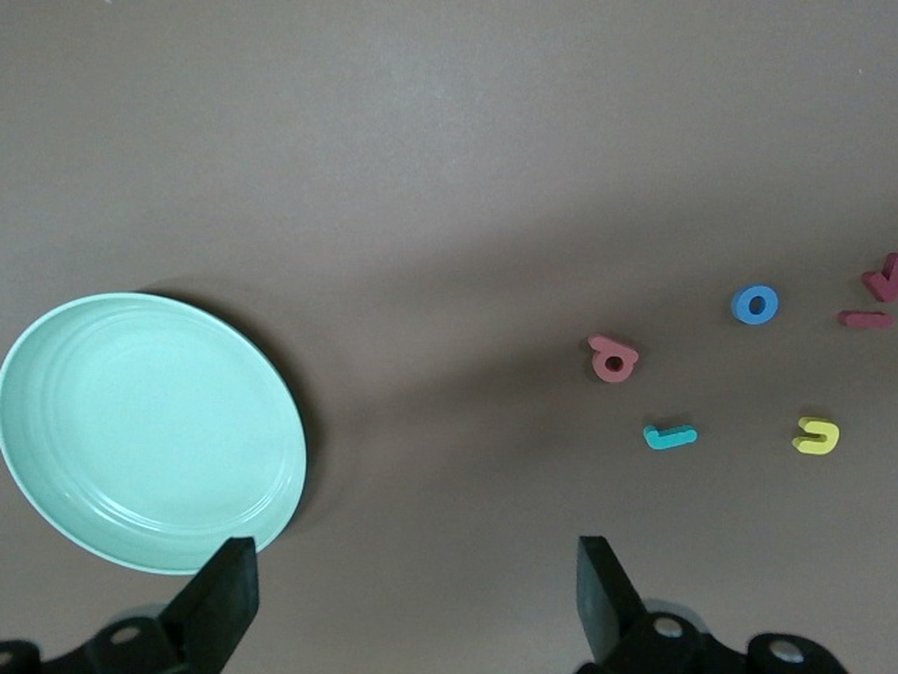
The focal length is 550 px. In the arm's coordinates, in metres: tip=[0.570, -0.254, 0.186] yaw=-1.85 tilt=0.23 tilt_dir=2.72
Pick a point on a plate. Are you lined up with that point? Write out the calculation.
Plate: at (150, 428)
Where the gripper would land: (446, 347)
Error right in the picture ≈ -0.199 m
Error up in the picture ≈ -0.053 m
Picture right, in the arm's axes = (cos(yaw), sin(yaw)) = (cos(-1.85), sin(-1.85)) = (-0.276, -0.961)
Picture up, in the arm's axes = (-sin(yaw), cos(yaw)) = (0.961, -0.276)
Move = error right × picture right + error up × picture up = -0.199 × (-0.276, -0.961) + (-0.053) × (0.961, -0.276) = (0.004, 0.206) m
Goal = tip + move = (0.570, -0.254) + (0.004, 0.206) = (0.574, -0.048) m
Length of the move = √(0.004² + 0.206²) = 0.206 m
Lined up (within 0.02 m)? 0.206 ≥ 0.02, so no
